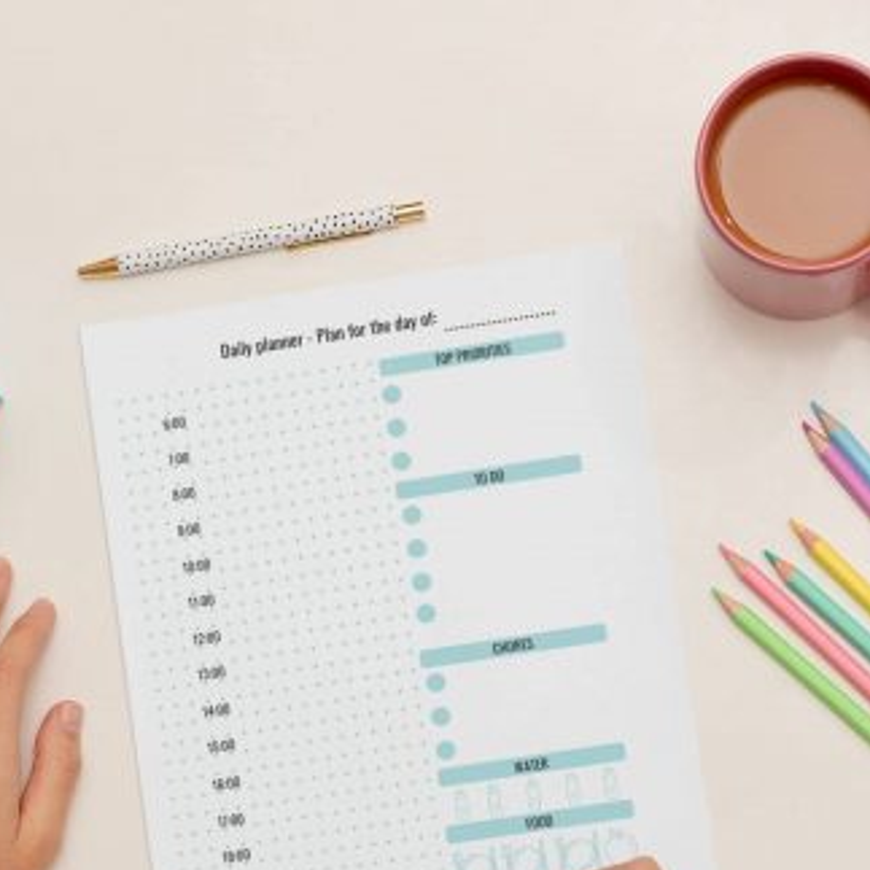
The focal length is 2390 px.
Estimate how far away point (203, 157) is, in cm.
96.4
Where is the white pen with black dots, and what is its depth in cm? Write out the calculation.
Pixel: (257, 241)
Edges: (76, 273), (424, 211)
Size in pixels = √((424 - 76)² + (273 - 211)²) = 353 px
True size ≈ 14.1 cm
Distance from the camera = focal length · true size / size in pixels = 2390 · 14.1 / 353 = 95.5 cm
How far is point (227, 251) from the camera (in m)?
0.954
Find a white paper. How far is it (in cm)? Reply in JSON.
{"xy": [391, 628], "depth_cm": 94.8}
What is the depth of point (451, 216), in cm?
95.2
